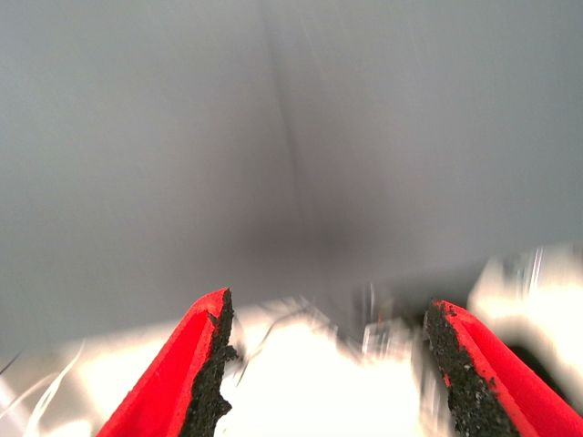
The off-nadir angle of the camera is 25°.
